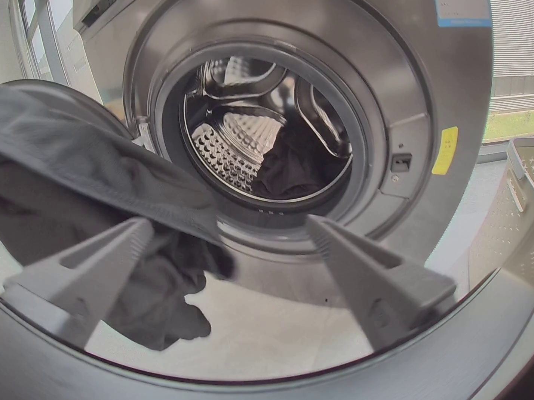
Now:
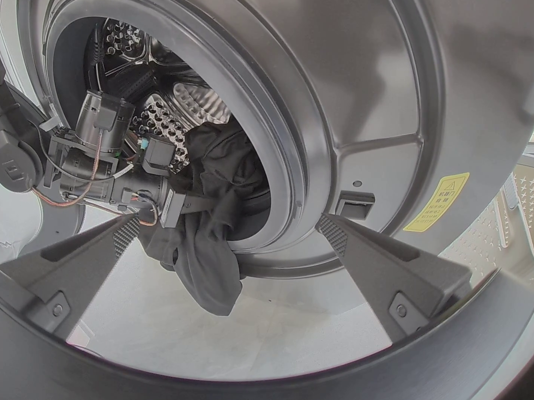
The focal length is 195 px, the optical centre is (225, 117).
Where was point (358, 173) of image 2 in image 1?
[400, 139]
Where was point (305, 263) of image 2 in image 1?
[369, 232]
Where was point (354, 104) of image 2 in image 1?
[393, 100]
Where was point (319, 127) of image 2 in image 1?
[378, 115]
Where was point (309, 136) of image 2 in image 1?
[374, 120]
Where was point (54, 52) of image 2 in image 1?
[176, 78]
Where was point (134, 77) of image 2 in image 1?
[193, 108]
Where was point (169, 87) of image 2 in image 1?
[220, 117]
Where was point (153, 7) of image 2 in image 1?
[296, 56]
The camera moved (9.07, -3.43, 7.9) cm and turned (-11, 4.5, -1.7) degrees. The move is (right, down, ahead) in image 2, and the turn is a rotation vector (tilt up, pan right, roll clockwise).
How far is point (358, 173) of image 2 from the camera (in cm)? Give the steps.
Same point in image 1: (400, 139)
Lens distortion: too large to triangulate
Estimated depth ≈ 8.8 cm
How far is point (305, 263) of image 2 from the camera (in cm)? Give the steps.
Same point in image 1: (369, 232)
Lens distortion: too large to triangulate
Estimated depth ≈ 16.7 cm
